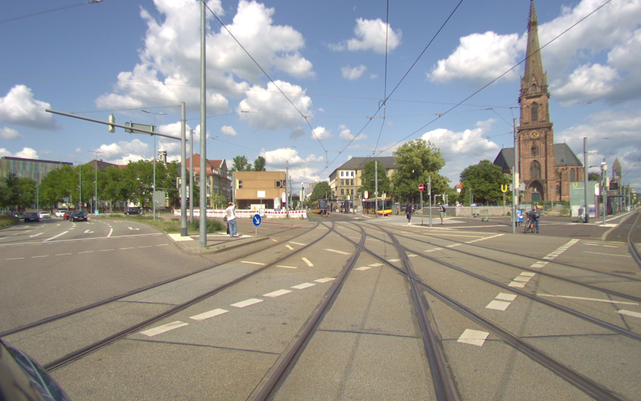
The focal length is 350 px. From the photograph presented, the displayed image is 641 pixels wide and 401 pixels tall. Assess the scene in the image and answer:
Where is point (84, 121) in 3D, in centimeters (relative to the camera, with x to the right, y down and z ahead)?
(-1136, -369, 1648)

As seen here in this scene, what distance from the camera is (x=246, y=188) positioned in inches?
2360

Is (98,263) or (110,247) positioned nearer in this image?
(98,263)

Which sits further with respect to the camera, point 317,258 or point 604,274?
point 317,258

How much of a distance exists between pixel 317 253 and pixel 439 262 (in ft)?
12.9

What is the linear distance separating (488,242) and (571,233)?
8.42 meters

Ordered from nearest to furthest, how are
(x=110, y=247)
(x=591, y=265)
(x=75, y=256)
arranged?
(x=591, y=265)
(x=75, y=256)
(x=110, y=247)

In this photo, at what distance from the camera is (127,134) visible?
17.7 metres

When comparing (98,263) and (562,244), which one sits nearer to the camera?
(98,263)

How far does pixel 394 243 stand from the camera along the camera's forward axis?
15.1 meters

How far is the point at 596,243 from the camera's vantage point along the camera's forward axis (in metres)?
14.7

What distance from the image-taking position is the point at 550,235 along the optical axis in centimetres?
1960

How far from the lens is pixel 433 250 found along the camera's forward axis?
1231 centimetres

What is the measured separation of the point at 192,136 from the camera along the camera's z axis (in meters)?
25.5

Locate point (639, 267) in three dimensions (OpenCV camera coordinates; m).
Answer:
(7.87, 1.62, 8.77)

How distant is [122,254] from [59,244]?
27.0 ft

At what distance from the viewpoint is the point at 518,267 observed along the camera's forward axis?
8.70 meters

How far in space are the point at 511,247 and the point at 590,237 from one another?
6801 mm

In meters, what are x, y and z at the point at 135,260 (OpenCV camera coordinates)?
(-5.92, 1.86, 10.98)

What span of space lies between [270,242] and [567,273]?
11.5 meters

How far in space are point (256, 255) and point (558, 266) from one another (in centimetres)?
841

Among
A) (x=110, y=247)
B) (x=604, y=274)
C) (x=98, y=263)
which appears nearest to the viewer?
(x=604, y=274)

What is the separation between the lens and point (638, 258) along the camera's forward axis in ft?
34.3
